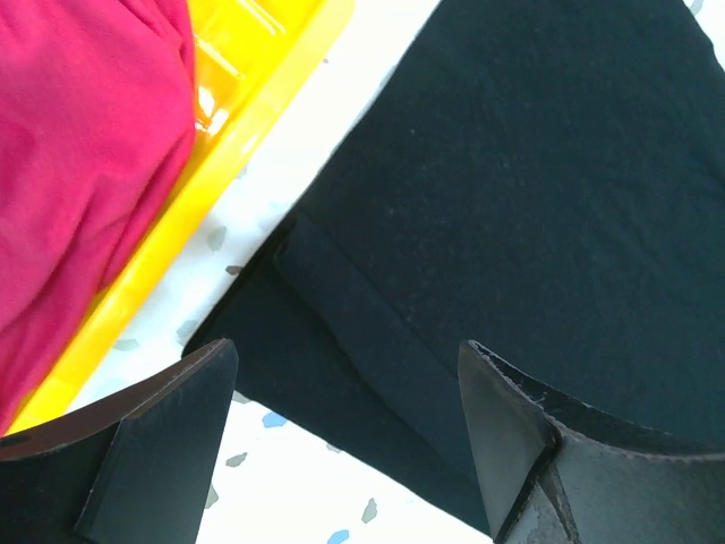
Input: Tell me the depth offset from pixel column 148, row 79 to pixel column 247, row 406.
Output: 9.9 cm.
Input: What's the 3D distance pixel column 23, row 289 to the magenta-pink t-shirt at pixel column 79, row 147?
Output: 5.1 cm.
Input: What's the distance to the magenta-pink t-shirt at pixel column 79, row 147 from the camera position?
Output: 15.0 cm.
Input: Tell me: pixel column 604, row 451 or pixel column 23, row 289, which is nearer the camera?
Output: Pixel column 604, row 451.
Input: Pixel column 604, row 451 to pixel column 176, row 147, how far?
Output: 15.9 cm.
